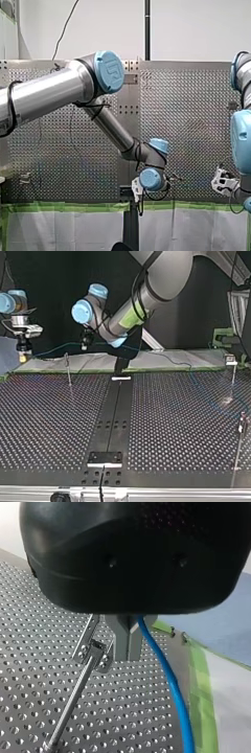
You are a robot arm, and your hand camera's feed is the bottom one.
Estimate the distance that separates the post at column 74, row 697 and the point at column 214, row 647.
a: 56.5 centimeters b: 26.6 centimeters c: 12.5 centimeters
a

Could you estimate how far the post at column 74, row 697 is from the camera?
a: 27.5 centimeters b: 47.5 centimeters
a

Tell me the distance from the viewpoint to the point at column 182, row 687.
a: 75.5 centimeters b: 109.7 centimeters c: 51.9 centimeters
c

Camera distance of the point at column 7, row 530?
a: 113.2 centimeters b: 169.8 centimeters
a

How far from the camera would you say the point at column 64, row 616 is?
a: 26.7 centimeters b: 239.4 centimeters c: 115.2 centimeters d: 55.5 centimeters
d

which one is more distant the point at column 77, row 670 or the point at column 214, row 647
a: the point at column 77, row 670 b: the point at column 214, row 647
b

